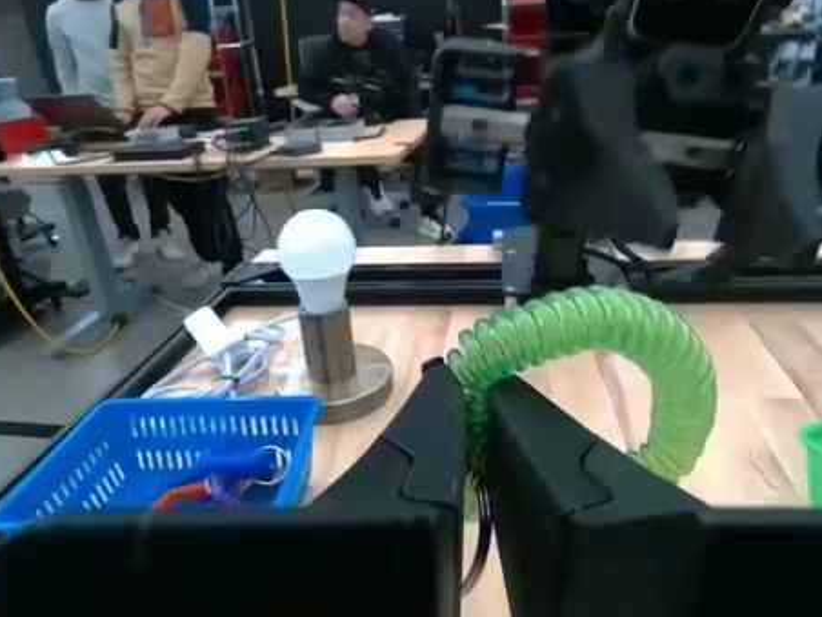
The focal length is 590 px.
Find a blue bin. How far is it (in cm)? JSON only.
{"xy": [144, 463], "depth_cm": 40.1}
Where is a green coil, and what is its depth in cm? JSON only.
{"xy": [473, 379], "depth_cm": 9.7}
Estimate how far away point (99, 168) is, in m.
1.90
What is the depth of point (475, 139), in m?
0.23
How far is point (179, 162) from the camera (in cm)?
187.7
